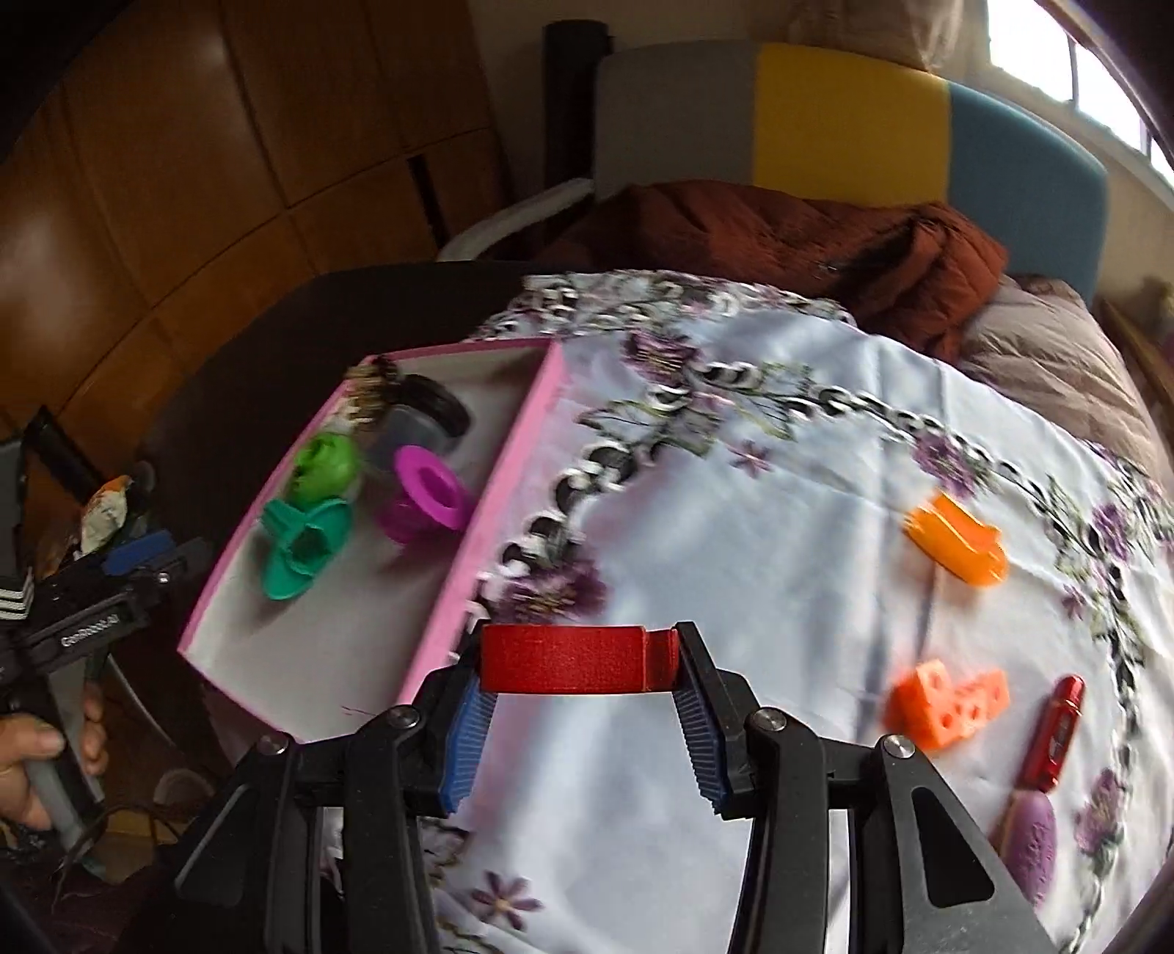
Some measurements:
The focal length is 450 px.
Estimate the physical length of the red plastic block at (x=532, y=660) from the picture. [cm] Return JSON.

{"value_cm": 4.6}

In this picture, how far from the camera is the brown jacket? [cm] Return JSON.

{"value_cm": 40.4}

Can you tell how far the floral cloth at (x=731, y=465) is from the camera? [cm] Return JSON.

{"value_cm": 25.4}

